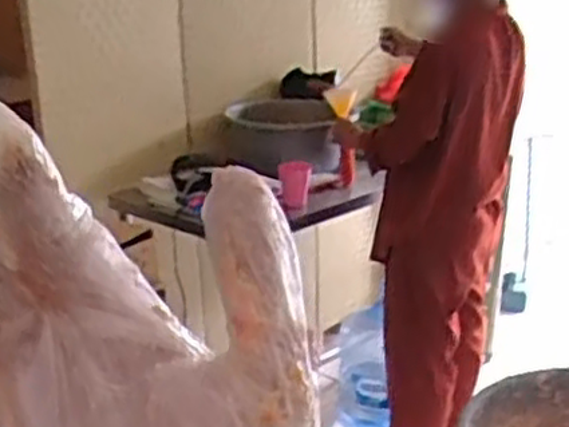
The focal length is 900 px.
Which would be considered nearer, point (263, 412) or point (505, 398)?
point (263, 412)

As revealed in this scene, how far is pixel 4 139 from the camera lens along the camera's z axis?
23.2 cm

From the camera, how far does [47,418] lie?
251 mm

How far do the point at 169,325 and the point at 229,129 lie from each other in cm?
191.1

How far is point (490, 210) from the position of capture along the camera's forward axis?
2.269m

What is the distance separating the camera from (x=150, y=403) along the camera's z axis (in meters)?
0.250

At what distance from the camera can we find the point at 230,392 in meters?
0.251

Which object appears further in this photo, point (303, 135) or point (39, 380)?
point (303, 135)

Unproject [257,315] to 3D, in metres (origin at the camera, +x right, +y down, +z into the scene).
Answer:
(-0.008, 0.030, 0.258)

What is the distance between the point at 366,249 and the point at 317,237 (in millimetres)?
179

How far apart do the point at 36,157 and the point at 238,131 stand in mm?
1956

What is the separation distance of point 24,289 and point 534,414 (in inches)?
37.64

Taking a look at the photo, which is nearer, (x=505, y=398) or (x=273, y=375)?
(x=273, y=375)

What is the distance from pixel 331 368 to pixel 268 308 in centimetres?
248.5

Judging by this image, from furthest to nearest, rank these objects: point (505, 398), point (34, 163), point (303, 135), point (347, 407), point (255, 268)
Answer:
point (347, 407) > point (303, 135) > point (505, 398) > point (255, 268) > point (34, 163)

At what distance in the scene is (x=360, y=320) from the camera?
2.715m

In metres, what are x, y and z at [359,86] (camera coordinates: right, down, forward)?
(0.210, -0.358, 2.591)

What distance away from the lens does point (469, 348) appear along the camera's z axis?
93.83 inches

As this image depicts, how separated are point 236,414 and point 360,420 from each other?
2.476 meters

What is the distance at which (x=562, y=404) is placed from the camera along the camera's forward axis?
111.2 centimetres

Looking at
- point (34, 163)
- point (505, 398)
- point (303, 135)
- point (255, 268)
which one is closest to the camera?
point (34, 163)

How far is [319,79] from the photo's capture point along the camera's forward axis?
2579 mm

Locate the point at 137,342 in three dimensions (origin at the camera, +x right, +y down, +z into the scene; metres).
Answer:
(-0.045, 0.039, 0.267)
